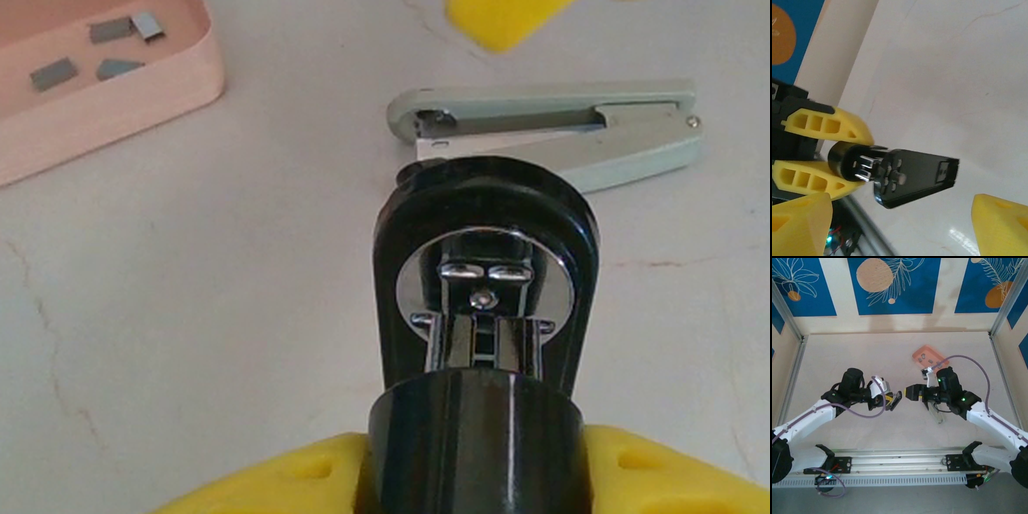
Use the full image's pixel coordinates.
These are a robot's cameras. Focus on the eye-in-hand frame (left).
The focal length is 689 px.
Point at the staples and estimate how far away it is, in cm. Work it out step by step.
Location: (54, 72)
Edge pixels: (32, 85), (73, 65)
Size in the image = sqrt((73 - 32)**2 + (85 - 65)**2) = 46 px
Actual size ~ 2.5 cm
Distance = focal length * actual size / size in the image = 689 * 2.5 / 46 = 37.4 cm
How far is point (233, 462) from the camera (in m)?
0.272
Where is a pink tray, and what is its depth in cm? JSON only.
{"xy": [166, 86], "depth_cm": 35.9}
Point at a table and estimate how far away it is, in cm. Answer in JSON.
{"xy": [166, 373], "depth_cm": 29.5}
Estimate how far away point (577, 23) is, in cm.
41.2
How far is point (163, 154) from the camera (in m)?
0.367
